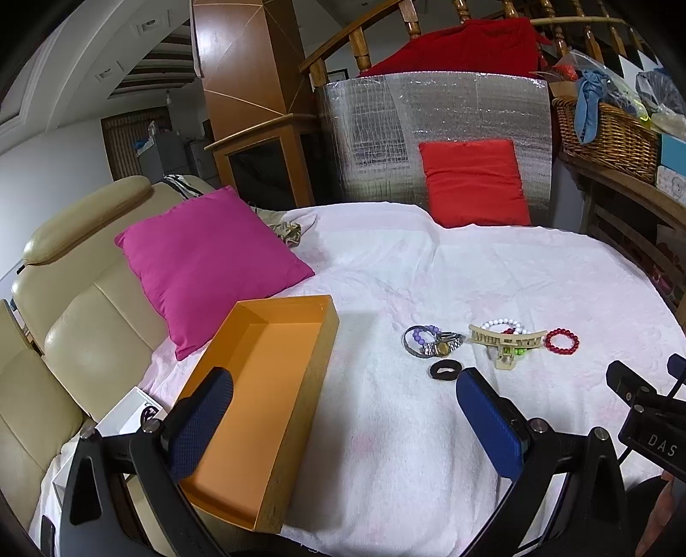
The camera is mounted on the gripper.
**Question:** What is the distance between the camera and the spot at <201, 209>?
[A] 15cm
[B] 36cm
[C] 57cm
[D] 23cm
**Answer:** C

**Question:** What's farther from the viewpoint: the spot at <396, 453> or the spot at <117, 297>?
[A] the spot at <117, 297>
[B] the spot at <396, 453>
**Answer:** A

**Question:** Measured from the camera, is the spot at <228, 495> farther than the spot at <489, 495>?
[A] No
[B] Yes
**Answer:** B

**Question:** Does the camera see the spot at <505, 297> at a greater distance than the spot at <537, 248>?
[A] No
[B] Yes
**Answer:** A

**Question:** Not the pixel distance, the real one: how far is the spot at <537, 248> from the spot at <201, 209>?
[A] 319cm
[B] 208cm
[C] 88cm
[D] 136cm
**Answer:** C

**Question:** How much is the distance from the spot at <228, 495> to the spot at <396, 453>?
[A] 42cm
[B] 22cm
[C] 12cm
**Answer:** B

